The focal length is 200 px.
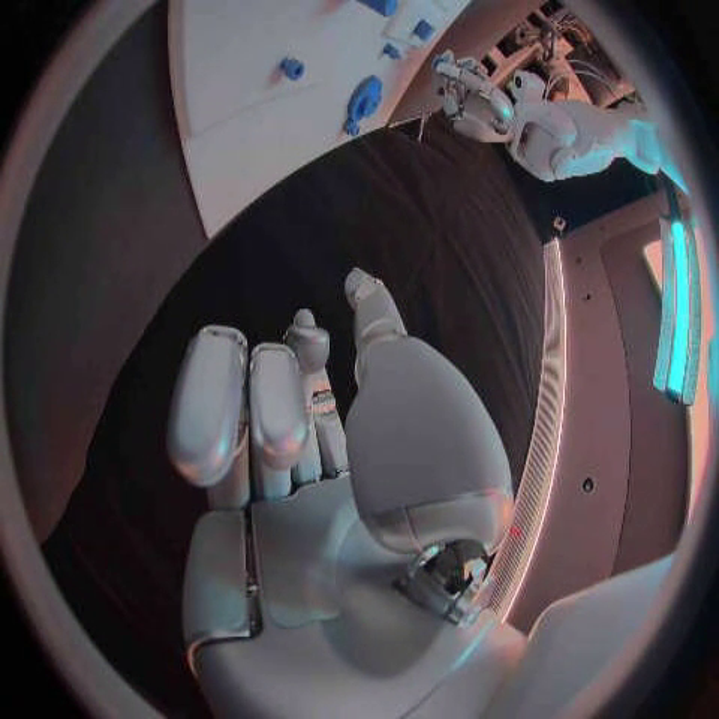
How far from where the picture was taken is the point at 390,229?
49.5cm

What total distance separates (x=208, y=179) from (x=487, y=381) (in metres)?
0.769

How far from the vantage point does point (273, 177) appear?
19.9 cm

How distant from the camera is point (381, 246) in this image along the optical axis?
0.484 meters

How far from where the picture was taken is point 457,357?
548 millimetres

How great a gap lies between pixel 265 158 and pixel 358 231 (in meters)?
0.322

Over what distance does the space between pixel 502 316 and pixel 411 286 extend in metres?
0.425

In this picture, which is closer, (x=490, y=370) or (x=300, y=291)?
(x=300, y=291)

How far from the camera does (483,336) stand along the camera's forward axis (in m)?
0.589

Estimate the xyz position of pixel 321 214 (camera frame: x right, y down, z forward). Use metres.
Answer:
(-0.075, -0.276, 0.436)

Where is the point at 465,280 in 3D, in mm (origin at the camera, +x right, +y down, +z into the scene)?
(360, -201, 574)

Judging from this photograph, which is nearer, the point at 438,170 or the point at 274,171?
the point at 274,171

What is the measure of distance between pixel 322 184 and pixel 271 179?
0.300 m

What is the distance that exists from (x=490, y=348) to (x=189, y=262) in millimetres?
783

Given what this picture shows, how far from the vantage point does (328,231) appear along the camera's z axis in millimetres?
442

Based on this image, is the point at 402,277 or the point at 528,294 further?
the point at 528,294

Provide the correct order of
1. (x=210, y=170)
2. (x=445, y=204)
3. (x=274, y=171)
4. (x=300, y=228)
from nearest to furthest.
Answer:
1. (x=210, y=170)
2. (x=274, y=171)
3. (x=300, y=228)
4. (x=445, y=204)

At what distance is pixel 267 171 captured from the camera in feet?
0.611

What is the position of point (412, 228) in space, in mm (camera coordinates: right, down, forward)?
(171, -299, 520)

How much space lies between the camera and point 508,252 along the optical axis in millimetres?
678

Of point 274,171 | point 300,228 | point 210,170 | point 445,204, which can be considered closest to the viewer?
point 210,170

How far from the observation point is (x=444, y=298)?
1.777 ft

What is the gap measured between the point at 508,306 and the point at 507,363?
7.17 inches
